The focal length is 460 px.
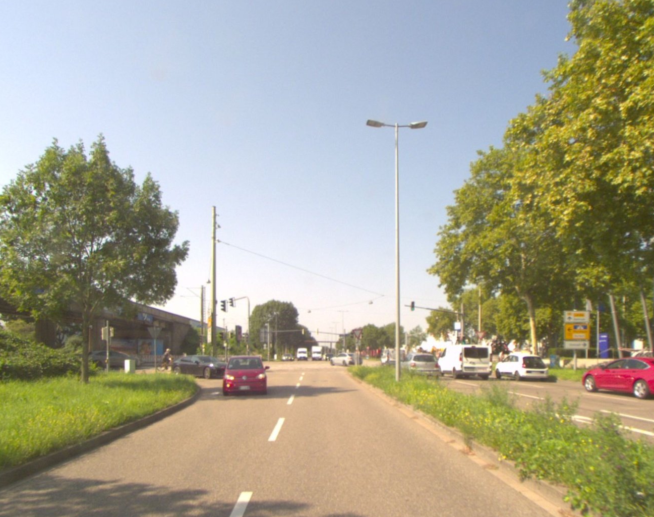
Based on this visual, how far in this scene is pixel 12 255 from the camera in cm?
1378

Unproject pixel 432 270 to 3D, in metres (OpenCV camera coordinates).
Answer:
(7.70, 1.06, 34.62)

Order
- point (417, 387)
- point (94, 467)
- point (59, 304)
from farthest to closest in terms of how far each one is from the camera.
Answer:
point (59, 304) > point (417, 387) > point (94, 467)

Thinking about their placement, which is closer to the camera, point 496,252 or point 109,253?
point 109,253

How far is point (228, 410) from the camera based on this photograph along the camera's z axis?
12.5 metres

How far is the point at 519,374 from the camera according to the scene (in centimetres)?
2473

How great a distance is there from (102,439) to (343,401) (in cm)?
797

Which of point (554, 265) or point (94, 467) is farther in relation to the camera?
point (554, 265)

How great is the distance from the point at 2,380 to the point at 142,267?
562 centimetres

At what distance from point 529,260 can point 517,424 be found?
3013 centimetres

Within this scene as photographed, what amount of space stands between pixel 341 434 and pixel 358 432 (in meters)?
0.43

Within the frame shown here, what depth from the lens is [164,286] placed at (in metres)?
15.4

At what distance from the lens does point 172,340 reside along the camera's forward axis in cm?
6725

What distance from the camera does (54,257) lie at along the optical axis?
58.5 feet

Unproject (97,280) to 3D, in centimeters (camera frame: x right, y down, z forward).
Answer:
(-871, 87, 1738)

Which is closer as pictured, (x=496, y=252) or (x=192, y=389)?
(x=192, y=389)

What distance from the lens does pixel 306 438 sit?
8.27 m

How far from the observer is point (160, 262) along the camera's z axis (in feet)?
52.0

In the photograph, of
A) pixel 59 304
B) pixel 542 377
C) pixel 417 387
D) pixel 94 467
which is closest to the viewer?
pixel 94 467

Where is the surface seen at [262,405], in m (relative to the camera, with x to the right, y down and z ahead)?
(-2.05, 4.61, 13.83)

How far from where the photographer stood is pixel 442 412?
330 inches

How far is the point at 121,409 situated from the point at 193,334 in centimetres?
6892

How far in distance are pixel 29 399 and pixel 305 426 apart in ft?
25.1
